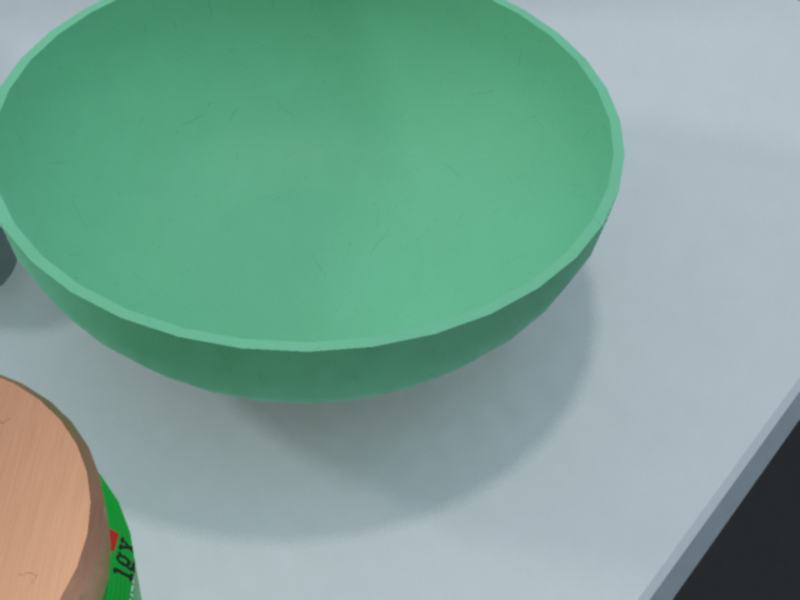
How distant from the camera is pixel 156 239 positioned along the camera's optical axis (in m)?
0.416

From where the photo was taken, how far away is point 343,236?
16.65 inches

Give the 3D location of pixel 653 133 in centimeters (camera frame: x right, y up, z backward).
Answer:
(8.8, 5.8, -47.3)

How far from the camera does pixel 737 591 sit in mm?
1081

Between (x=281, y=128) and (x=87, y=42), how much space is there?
69 millimetres

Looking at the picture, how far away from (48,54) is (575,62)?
6.12 inches

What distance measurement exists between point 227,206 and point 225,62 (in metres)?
0.050

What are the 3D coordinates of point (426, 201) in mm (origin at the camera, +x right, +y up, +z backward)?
(8, 31, -434)

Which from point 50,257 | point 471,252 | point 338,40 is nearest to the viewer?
point 50,257

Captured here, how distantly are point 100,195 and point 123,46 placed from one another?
0.162 ft

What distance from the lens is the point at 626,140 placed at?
1.540 ft

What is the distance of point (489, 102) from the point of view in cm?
43.3

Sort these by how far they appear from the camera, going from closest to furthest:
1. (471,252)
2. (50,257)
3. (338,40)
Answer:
(50,257) < (471,252) < (338,40)

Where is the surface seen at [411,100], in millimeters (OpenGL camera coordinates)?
(4, 65, -446)

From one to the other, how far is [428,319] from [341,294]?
0.028m

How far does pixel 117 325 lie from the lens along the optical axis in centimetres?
32.4

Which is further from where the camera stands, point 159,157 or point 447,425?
point 159,157

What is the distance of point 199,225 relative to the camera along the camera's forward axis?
1.389 ft

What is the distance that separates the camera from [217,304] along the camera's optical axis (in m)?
0.400

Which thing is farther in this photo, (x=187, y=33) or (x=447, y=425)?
(x=187, y=33)

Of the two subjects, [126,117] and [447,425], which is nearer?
[447,425]

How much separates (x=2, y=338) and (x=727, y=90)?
269 mm

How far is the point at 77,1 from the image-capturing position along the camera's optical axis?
519 millimetres
